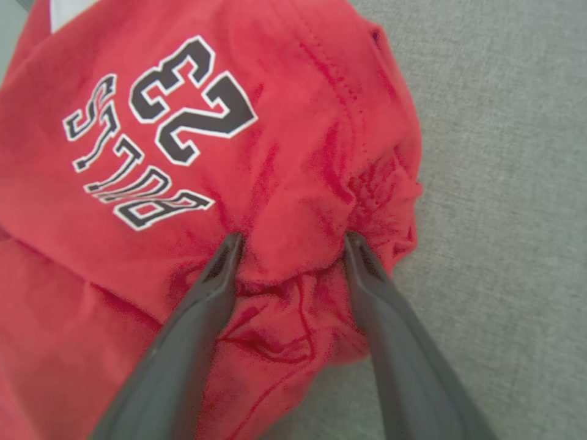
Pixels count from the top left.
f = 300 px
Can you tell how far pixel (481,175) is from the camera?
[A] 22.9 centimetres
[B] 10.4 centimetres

B

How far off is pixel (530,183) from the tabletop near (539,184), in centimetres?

0.3 centimetres.

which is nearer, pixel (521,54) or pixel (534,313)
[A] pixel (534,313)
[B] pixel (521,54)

A

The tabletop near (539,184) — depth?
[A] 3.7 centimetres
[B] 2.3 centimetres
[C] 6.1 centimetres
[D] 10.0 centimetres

D

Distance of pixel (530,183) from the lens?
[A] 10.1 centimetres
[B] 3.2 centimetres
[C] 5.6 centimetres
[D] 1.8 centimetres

A

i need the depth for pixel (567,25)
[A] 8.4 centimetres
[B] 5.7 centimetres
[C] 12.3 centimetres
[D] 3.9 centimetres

C

